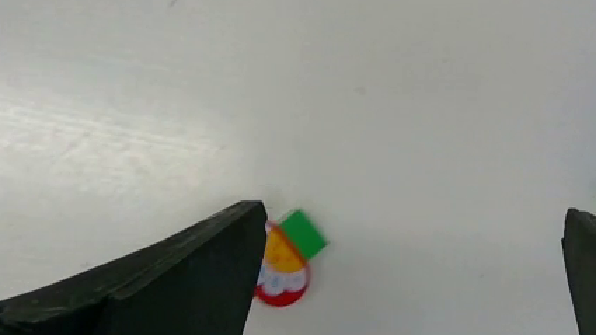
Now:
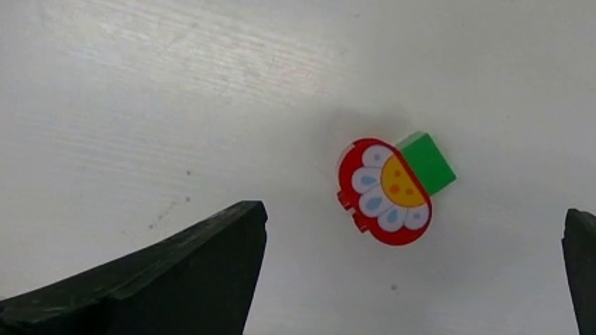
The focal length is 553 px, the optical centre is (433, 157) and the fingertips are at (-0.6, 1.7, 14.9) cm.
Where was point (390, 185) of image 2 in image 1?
[271, 256]
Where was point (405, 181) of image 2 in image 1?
[285, 250]
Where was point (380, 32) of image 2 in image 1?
[255, 128]
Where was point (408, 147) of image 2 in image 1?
[285, 222]
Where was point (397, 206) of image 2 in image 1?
[279, 273]
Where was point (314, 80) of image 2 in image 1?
[199, 173]
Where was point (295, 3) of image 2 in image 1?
[178, 109]
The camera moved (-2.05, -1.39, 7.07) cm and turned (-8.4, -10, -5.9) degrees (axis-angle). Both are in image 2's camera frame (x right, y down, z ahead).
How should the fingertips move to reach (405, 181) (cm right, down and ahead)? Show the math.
In image 1: (285, 250)
Lens distortion: small
With the camera's turn undone = (285, 250) rotated by (8.4, 10, 5.9) degrees = (382, 156)
Disparity in y = 156 − 181 = -25 px
Pixels from centre = 156 − 157 = -1 px
Depth = (focal length × move down − pixels from centre × move ahead) / disparity = (553 × (-1.39) − (-1) × 7.07) / (-25) = (-768.67 − (-7.07)) / (-25) = -761.6 / (-25) = 30.5 cm
Right of the camera = (x − centre x) × depth / focal length = (405 − 433) × 30.5 / 553 = -1.5 cm
Down from the camera = (y − centre y) × depth / focal length = (181 − 157) × 30.5 / 553 = 1.3 cm
From the fingertips = (right, down, depth) − fingertips = (-1.5, 1.3, 30.5) − (-0.6, 1.7, 14.9) = (-0.9, -0.4, 15.6) cm
Would closing now pinch that exact spot? no
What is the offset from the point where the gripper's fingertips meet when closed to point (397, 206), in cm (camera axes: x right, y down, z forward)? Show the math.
In image 1: (279, 273)
Lens distortion: small
With the camera's turn undone = (279, 273) rotated by (8.4, 10, 5.9) degrees = (375, 177)
Disparity in y = 177 − 206 = -29 px
Pixels from centre = 177 − 157 = 20 px
Depth = (focal length × move down − pixels from centre × move ahead) / disparity = (553 × (-1.39) − 20 × 7.07) / (-29) = (-768.67 − 141.4) / (-29) = -910.07 / (-29) = 31.4 cm
Right of the camera = (x − centre x) × depth / focal length = (397 − 433) × 31.4 / 553 = -2.0 cm
Down from the camera = (y − centre y) × depth / focal length = (206 − 157) × 31.4 / 553 = 2.8 cm
From the fingertips = (right, down, depth) − fingertips = (-2.0, 2.8, 31.4) − (-0.6, 1.7, 14.9) = (-1.4, 1.1, 16.5) cm
Would closing now pinch that exact spot? no
